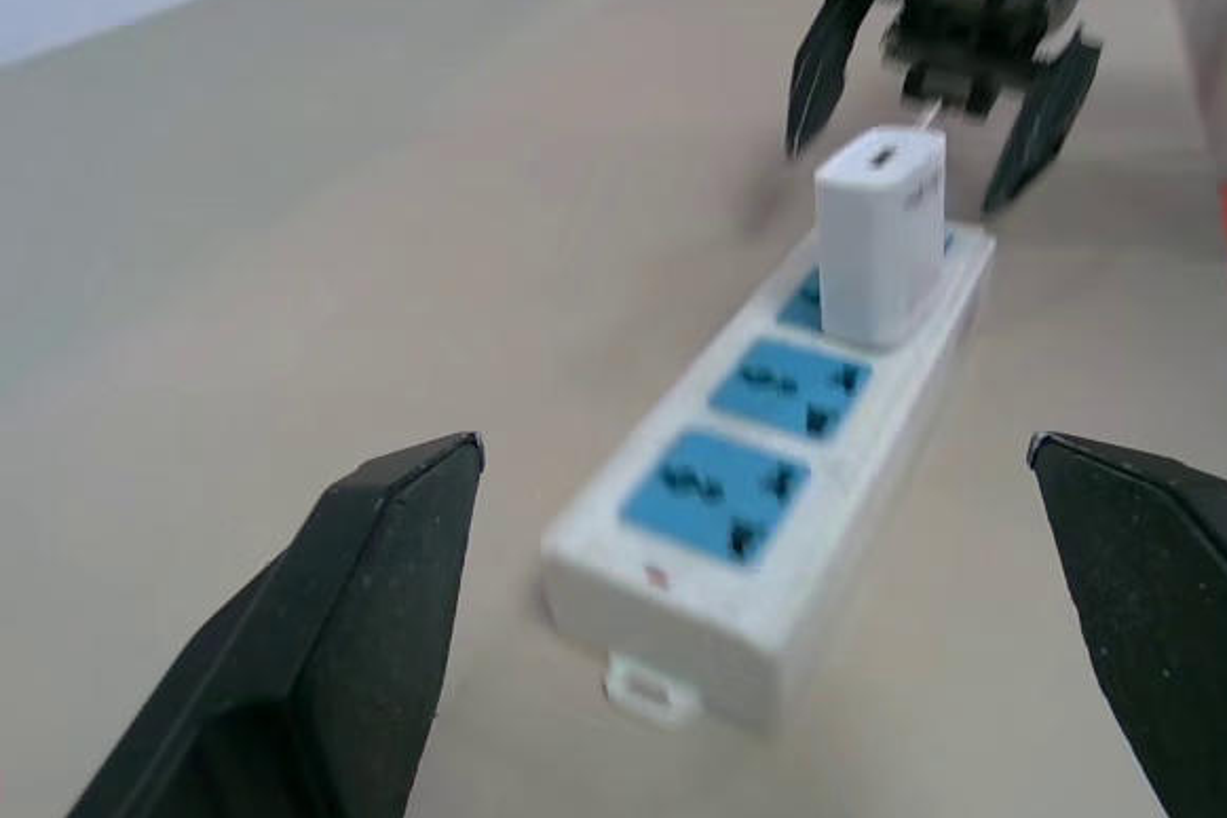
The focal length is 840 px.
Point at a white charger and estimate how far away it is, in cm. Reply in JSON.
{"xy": [879, 187], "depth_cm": 20.9}
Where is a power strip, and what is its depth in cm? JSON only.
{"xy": [702, 556], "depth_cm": 18.3}
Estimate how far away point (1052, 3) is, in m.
0.279
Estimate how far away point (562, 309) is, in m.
0.324
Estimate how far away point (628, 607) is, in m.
0.185
